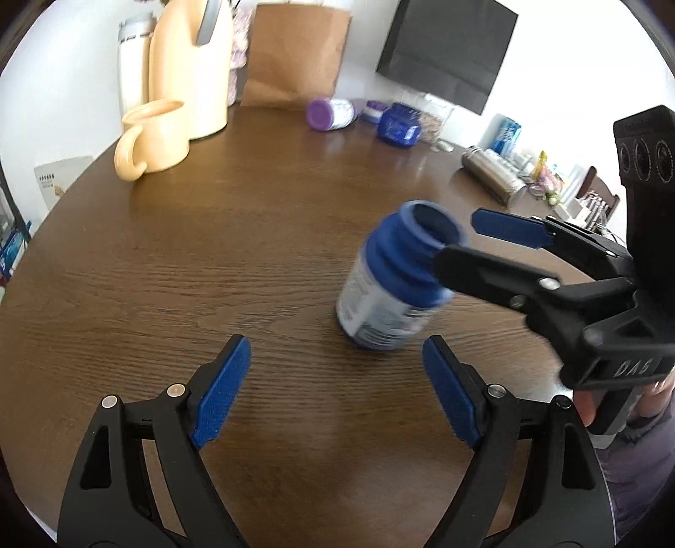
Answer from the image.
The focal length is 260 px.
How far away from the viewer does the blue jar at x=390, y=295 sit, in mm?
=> Roughly 132 mm.
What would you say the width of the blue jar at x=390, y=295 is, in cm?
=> Roughly 5.4 cm.
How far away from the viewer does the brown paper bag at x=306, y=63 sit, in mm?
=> Roughly 411 mm.
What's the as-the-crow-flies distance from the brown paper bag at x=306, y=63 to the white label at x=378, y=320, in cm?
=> Roughly 53.1 cm.
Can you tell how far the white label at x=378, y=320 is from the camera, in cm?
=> Roughly 14.7 cm.
